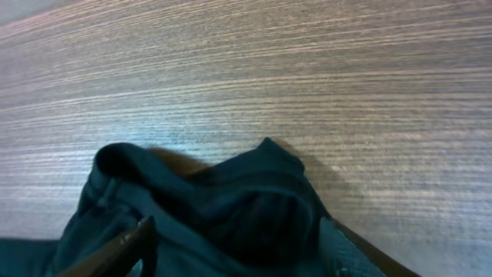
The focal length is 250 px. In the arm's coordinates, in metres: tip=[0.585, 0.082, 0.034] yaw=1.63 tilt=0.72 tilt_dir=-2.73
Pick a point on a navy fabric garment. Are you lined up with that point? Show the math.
Navy fabric garment: pixel (238, 214)
Going straight down, the gripper lands at: (261, 222)
Gap right in the picture ≈ -0.012 m
Gap up in the picture ≈ 0.004 m
Picture right, in the arm's axes = (cos(yaw), sin(yaw)) = (cos(1.63), sin(1.63)) = (-0.059, 0.998)
Picture up, in the arm's axes = (-sin(yaw), cos(yaw)) = (-0.998, -0.059)
Move = gap right · picture right + gap up · picture up = -0.012 · (-0.059, 0.998) + 0.004 · (-0.998, -0.059) = (-0.003, -0.012) m
Target = tip + move = (0.585, 0.082) + (-0.003, -0.012) = (0.582, 0.070) m
Length of the move = √((-0.003)² + (-0.012)²) = 0.012 m
Lined up (within 0.02 m)? 0.012 < 0.02, so yes
